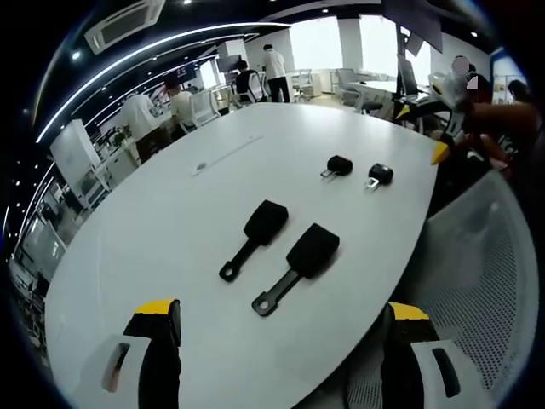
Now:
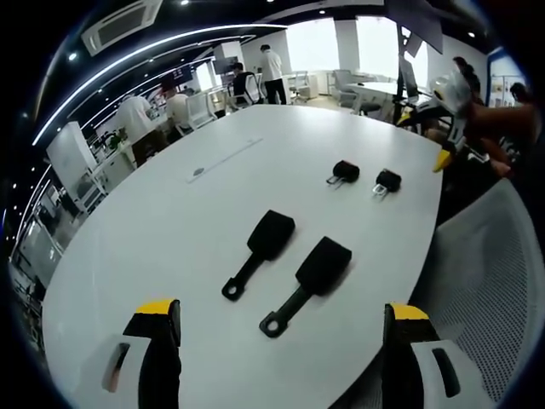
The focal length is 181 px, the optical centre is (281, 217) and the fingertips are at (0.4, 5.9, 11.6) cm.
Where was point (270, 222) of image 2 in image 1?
[265, 211]
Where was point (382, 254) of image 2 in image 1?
[371, 242]
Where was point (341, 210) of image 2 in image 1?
[332, 200]
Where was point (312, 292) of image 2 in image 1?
[301, 275]
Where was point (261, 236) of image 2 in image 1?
[257, 223]
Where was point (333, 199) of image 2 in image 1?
[326, 192]
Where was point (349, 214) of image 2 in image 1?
[340, 204]
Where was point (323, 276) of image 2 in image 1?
[312, 260]
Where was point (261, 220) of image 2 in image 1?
[257, 209]
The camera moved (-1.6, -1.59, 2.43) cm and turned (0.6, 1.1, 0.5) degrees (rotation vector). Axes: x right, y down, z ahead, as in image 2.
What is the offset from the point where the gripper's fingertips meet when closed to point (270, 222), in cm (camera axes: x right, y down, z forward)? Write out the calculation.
Same point in image 1: (265, 211)
Lens distortion: small
Without the rotation = (265, 211) rotated by (-0.6, -1.1, -0.5) degrees = (261, 213)
Shift in x = 261 - 270 = -9 px, too small to triangulate
Depth by eye ≈ 28.7 cm
Right of the camera = (x - centre x) × depth / focal length = (270 - 281) × 28.7 / 181 = -1.7 cm
Down from the camera = (y - centre y) × depth / focal length = (222 - 217) × 28.7 / 181 = 0.8 cm
Offset = (right, down, depth) - fingertips = (-1.7, 0.8, 28.7) - (0.4, 5.9, 11.6) = (-2.1, -5.1, 17.1) cm
Would the fingertips close on that exact spot? no
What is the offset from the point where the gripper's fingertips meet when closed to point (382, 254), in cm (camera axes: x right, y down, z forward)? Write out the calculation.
Same point in image 1: (371, 242)
Lens distortion: too large to triangulate
Depth by eye ≈ 24.9 cm
Right of the camera ≈ 16.0 cm
Down from the camera ≈ 5.8 cm
Offset = (right, down, depth) - fingertips = (16.0, 5.8, 24.9) - (0.4, 5.9, 11.6) = (15.6, -0.1, 13.3) cm
Would the fingertips close on that exact spot? no
